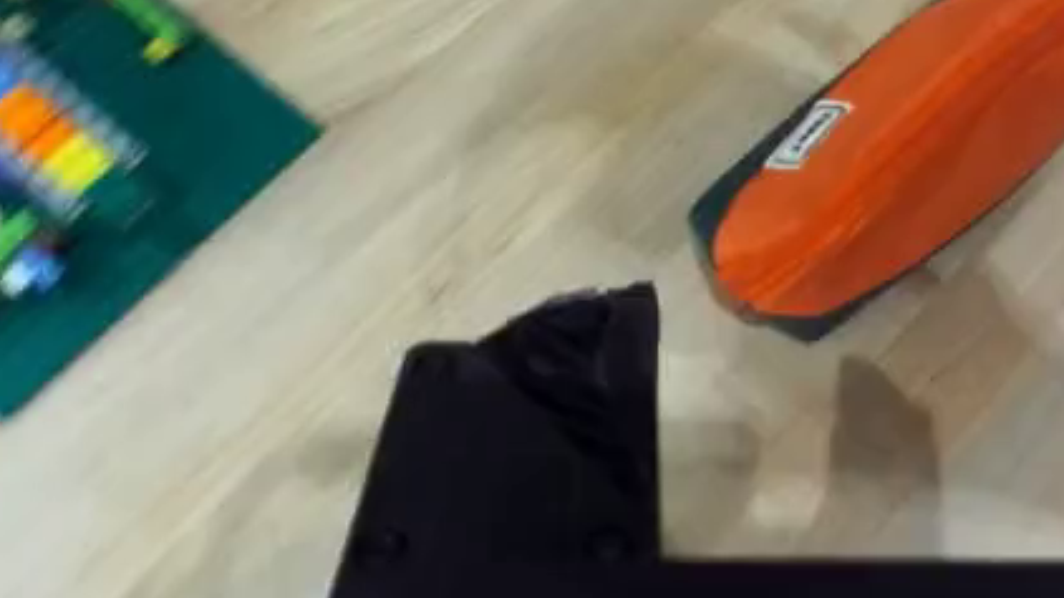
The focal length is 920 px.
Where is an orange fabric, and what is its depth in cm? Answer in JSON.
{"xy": [979, 82], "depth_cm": 32.4}
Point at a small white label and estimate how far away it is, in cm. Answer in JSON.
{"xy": [828, 112], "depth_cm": 35.6}
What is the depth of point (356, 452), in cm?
34.9
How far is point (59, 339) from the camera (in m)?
0.346
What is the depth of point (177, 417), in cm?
34.5
